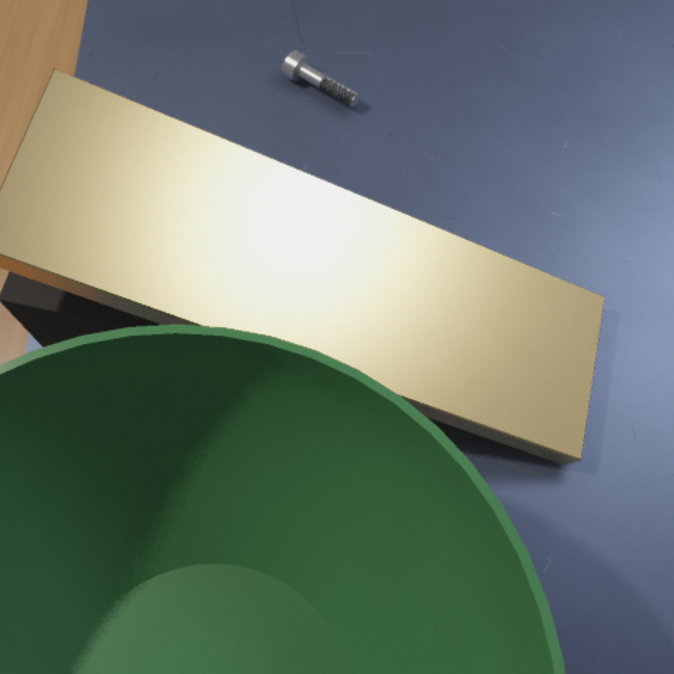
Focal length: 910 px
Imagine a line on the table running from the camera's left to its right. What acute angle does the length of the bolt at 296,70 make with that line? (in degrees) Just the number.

36

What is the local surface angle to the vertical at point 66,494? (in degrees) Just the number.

39

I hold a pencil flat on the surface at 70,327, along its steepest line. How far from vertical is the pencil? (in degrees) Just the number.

0

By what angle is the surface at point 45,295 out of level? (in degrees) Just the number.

0

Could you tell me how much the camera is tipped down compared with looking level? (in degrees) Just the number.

67

